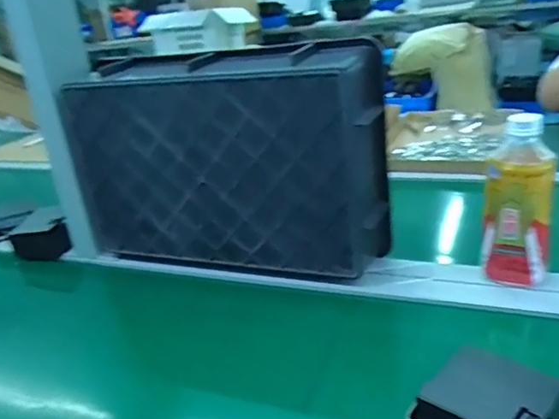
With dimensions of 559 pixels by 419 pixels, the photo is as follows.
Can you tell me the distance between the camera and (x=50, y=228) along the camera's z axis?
831 millimetres

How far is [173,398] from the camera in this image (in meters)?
0.97

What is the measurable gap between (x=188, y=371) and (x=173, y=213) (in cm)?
41.6

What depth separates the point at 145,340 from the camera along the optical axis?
940 millimetres

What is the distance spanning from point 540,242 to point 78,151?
58.3 centimetres

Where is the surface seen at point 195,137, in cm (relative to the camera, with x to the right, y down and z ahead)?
(-9.9, -8.5, 62.9)

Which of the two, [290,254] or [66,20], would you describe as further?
[66,20]

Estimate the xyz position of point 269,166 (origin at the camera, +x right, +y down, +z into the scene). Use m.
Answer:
(-0.012, -0.050, 0.610)

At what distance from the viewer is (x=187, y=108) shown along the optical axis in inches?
23.89

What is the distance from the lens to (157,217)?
0.69m

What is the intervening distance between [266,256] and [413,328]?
366mm

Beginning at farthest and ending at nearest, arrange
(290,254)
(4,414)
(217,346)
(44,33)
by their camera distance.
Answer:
(217,346) → (4,414) → (44,33) → (290,254)

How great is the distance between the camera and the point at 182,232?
2.252 ft

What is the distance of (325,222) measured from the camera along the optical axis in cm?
59.8

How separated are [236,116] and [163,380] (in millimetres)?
580

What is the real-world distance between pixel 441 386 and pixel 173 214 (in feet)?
1.29

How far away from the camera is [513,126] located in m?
0.56

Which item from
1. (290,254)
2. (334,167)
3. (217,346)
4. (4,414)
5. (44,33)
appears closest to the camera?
(334,167)

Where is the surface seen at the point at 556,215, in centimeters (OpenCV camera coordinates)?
(45.8, 1.1, 88.2)

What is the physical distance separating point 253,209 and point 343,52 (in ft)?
0.68

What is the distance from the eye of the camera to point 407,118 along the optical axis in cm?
126.7

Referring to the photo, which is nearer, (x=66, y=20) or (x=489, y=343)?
(x=489, y=343)

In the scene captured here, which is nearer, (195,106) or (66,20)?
(195,106)
